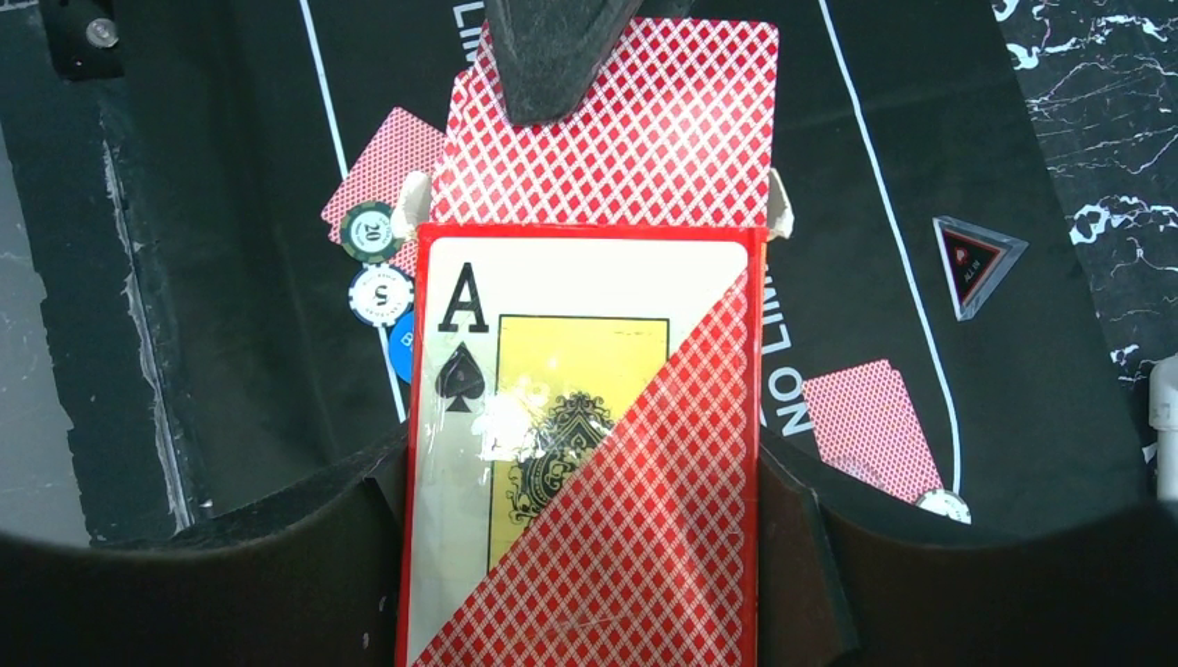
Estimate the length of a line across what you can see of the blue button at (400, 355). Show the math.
Real size: about 3.7 cm
Edge pixels: (399, 376), (402, 317)
Size in the image = sqrt((402 - 399)^2 + (376 - 317)^2) = 59 px
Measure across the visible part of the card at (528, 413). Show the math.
Real size: about 4.1 cm
Edge pixels: (418, 323), (588, 463)
Size in the image = sqrt((588 - 418)^2 + (463 - 323)^2) = 220 px
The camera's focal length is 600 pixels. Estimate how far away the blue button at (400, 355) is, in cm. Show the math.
Depth = focal length * real size / size in the image = 600 * 3.7 / 59 = 37.6 cm
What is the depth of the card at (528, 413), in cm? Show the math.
Depth = focal length * real size / size in the image = 600 * 4.1 / 220 = 11.2 cm
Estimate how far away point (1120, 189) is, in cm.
42.0
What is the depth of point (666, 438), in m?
0.107
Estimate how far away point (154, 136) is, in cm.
37.6
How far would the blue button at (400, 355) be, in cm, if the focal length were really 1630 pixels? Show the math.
Depth = focal length * real size / size in the image = 1630 * 3.7 / 59 = 102.2 cm
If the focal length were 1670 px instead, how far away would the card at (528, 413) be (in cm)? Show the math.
Depth = focal length * real size / size in the image = 1670 * 4.1 / 220 = 31.1 cm
